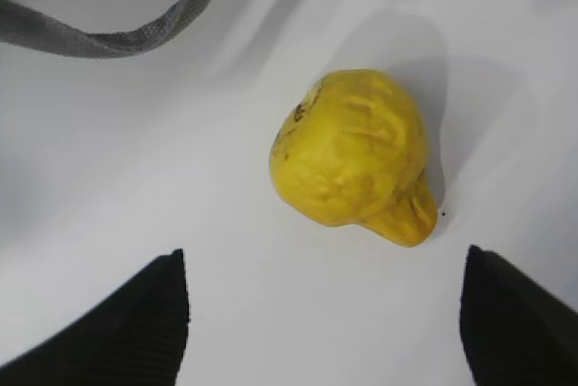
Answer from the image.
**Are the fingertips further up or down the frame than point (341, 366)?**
Up.

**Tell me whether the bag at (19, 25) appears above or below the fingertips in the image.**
Above.

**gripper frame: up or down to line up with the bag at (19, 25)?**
Up.

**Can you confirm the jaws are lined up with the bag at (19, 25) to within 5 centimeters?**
Nope.

